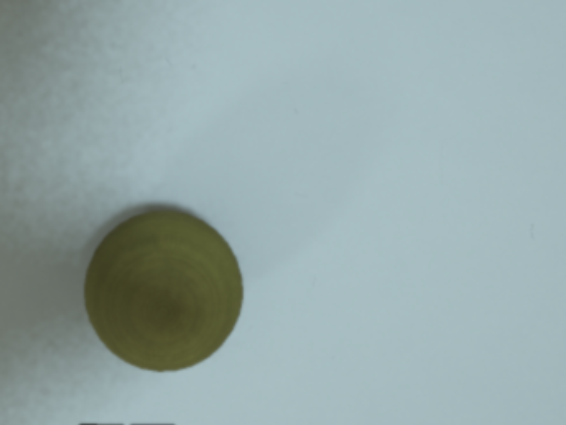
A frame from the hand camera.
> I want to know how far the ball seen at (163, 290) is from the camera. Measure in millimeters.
332 mm.
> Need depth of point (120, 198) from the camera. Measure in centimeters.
39.0 cm.
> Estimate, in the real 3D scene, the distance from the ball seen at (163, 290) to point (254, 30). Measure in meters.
0.127 m.
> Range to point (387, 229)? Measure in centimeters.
40.7 cm.
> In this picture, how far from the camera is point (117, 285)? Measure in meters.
0.335 m.
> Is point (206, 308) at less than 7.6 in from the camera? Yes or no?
No.
